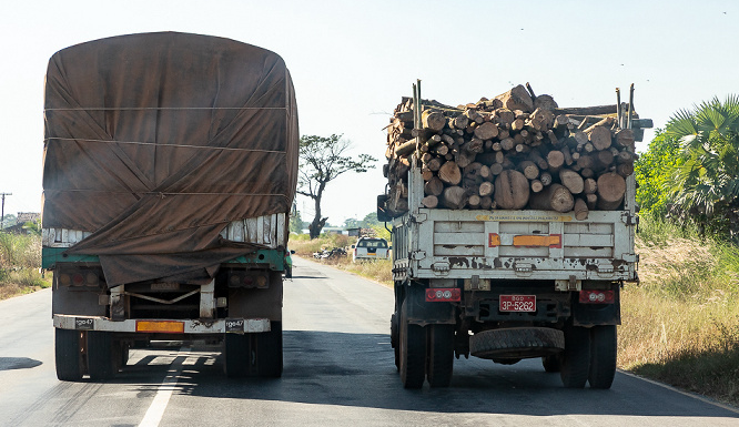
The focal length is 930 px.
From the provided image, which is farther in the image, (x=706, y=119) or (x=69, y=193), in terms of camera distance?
(x=706, y=119)

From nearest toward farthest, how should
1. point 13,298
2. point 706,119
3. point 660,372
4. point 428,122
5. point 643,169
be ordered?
point 428,122 < point 660,372 < point 706,119 < point 13,298 < point 643,169

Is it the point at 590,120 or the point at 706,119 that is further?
the point at 706,119

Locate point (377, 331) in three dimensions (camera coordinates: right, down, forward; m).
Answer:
(0.15, 2.17, 17.21)

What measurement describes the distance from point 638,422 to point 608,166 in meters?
2.84

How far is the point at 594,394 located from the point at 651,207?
18.0 meters

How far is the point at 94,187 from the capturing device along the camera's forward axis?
1006cm

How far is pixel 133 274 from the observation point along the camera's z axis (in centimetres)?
978

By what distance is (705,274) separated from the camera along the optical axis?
1786cm

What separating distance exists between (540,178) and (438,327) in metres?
1.88

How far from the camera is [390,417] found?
27.1 ft

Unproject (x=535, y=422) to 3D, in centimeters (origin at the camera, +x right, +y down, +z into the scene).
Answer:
(143, 180, 802)

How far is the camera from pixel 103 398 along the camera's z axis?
910 centimetres

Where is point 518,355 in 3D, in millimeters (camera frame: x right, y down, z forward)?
(1569, 1493, 9797)

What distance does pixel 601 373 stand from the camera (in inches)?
388

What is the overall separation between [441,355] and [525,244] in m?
1.47

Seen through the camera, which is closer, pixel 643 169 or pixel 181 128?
pixel 181 128

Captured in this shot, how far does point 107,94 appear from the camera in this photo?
1016 cm

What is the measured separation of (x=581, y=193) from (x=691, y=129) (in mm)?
9968

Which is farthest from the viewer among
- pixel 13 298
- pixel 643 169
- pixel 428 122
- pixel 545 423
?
pixel 643 169

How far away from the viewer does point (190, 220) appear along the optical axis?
394 inches

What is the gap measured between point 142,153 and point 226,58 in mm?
1400

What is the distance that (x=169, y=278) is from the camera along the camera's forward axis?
9.87 meters
